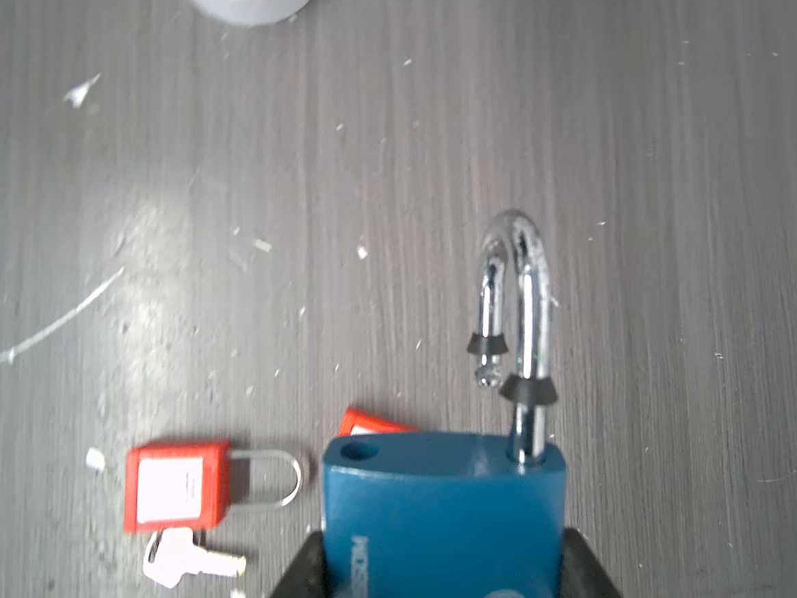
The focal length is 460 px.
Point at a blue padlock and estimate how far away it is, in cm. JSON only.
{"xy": [445, 510], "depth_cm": 7.7}
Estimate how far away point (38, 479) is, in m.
0.25
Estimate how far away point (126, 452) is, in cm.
25.2
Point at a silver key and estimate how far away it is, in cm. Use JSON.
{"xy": [172, 557], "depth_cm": 25.1}
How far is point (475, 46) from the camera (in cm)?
29.6
